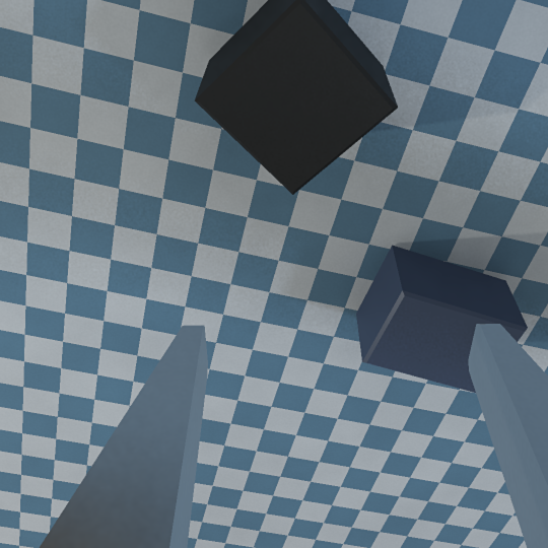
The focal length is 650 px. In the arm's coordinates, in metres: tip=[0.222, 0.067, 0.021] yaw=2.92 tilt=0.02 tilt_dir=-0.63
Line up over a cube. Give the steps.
Cube: at (295, 88)
Spot straight below the gripper: (322, 145)
Offset right in the picture ≈ -0.007 m
Offset up in the picture ≈ 0.016 m
Picture right, in the arm's axes = (cos(yaw), sin(yaw)) = (cos(2.92), sin(2.92)) = (-0.976, 0.220)
Picture up, in the arm's axes = (-sin(yaw), cos(yaw)) = (-0.220, -0.976)
Move = offset right × picture right + offset up × picture up = -0.007 × (-0.976, 0.220) + 0.016 × (-0.220, -0.976) = (0.003, -0.017) m
Target = tip + move = (0.222, 0.067) + (0.003, -0.017) = (0.225, 0.050) m
Length of the move = √(0.003² + (-0.017)²) = 0.017 m
Lined up before moving (within 0.02 m)? 0.017 < 0.02, so yes
